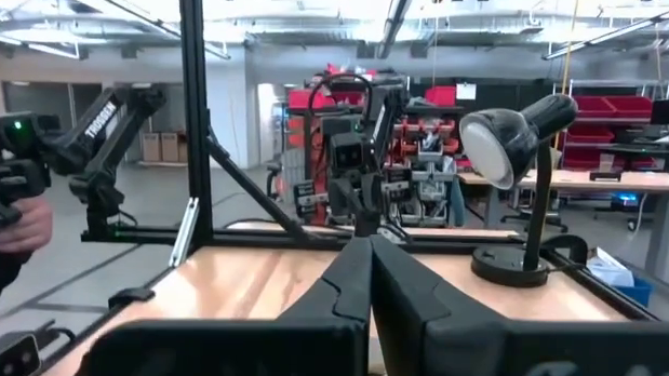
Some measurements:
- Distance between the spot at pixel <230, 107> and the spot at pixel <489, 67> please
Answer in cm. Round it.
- 357 centimetres
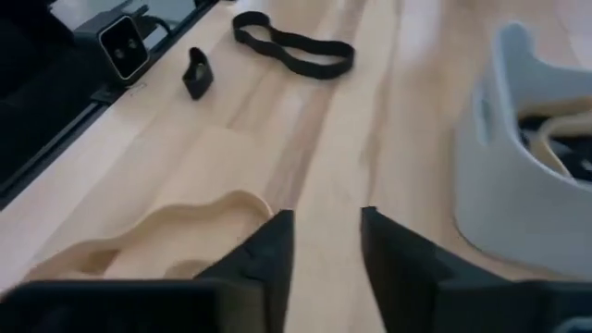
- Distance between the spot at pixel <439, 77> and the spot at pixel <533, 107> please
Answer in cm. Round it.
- 9 centimetres
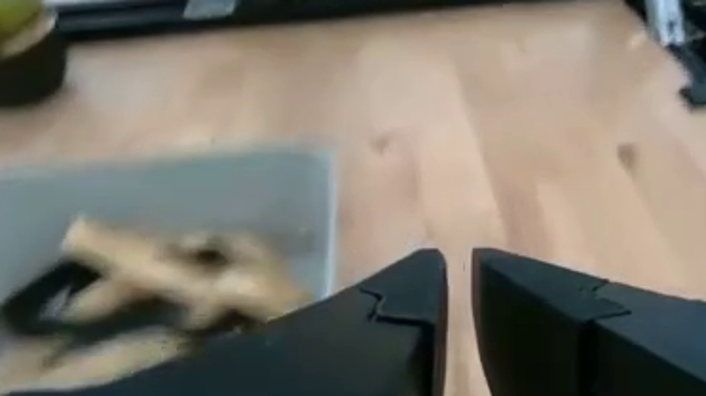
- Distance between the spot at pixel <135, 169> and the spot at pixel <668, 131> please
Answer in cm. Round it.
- 36 centimetres
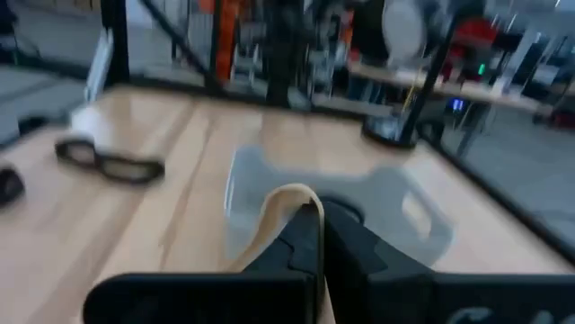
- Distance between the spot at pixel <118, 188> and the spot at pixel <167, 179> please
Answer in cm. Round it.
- 6 centimetres
